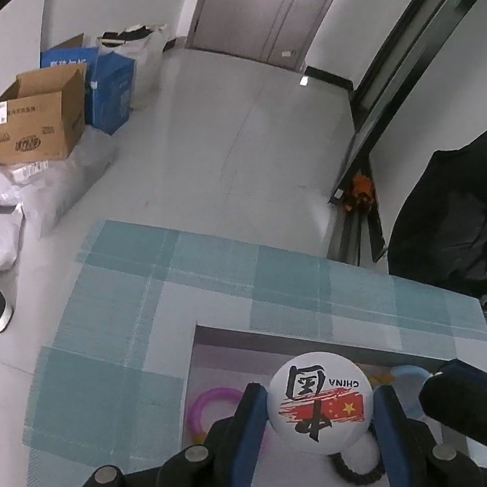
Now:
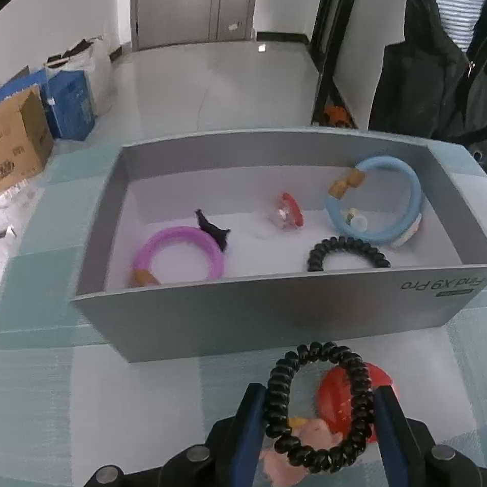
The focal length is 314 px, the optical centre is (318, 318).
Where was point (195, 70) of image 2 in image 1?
[238, 91]
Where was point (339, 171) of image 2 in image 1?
[376, 369]
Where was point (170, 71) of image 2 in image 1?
[214, 83]
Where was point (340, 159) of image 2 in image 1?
[380, 363]
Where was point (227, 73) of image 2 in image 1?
[267, 103]
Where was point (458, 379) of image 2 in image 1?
out of view
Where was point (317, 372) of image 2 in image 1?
out of view
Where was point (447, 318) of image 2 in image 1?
out of view
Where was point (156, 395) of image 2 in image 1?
out of view
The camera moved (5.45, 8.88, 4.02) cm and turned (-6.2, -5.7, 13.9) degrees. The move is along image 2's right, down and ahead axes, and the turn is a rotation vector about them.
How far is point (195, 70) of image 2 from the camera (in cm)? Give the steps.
Same point in image 1: (238, 91)
Lens distortion: too large to triangulate
Estimated depth ≈ 113.4 cm
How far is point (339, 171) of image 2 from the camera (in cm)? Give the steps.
Same point in image 1: (376, 369)
Lens distortion: too large to triangulate
Estimated depth ≈ 17.6 cm
